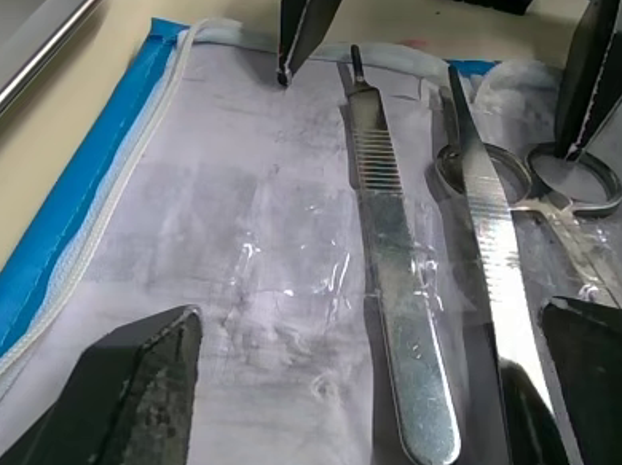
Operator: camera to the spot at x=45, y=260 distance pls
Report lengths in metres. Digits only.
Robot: 0.123
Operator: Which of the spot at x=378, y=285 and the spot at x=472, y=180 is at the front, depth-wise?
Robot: spot at x=378, y=285
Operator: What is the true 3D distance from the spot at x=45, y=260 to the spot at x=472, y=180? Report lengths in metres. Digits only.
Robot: 0.094
